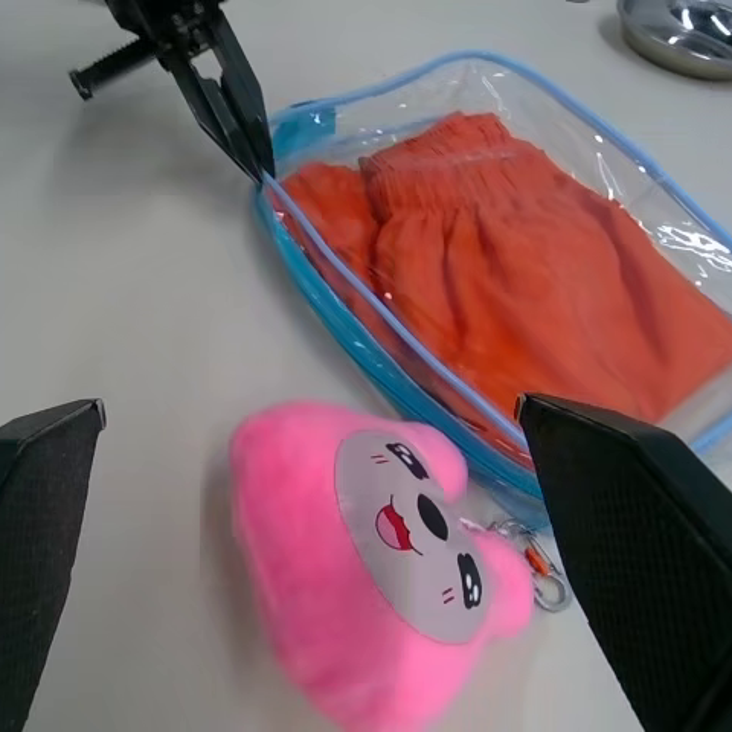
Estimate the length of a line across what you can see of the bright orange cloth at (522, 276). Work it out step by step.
Physical span ≈ 18.8 cm
Endpoints: (396, 145), (659, 419)
Span in the image = √((659 − 396)² + (419 − 145)²) = 380 px
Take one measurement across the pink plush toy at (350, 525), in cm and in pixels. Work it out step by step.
Physical span ≈ 9.2 cm
Endpoints: (279, 407), (453, 696)
Span in the image = √((453 − 279)² + (696 − 407)²) = 337 px
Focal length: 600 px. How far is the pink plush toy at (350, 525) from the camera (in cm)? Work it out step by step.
Depth = focal length × physical span ÷ span in the image = 600 × 9.2 ÷ 337 = 16.4 cm
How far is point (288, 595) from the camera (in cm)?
15.8
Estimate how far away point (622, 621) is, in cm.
7.3
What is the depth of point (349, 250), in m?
0.278
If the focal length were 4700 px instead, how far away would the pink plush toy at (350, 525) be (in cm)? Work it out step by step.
Depth = focal length × physical span ÷ span in the image = 4700 × 9.2 ÷ 337 = 128.3 cm
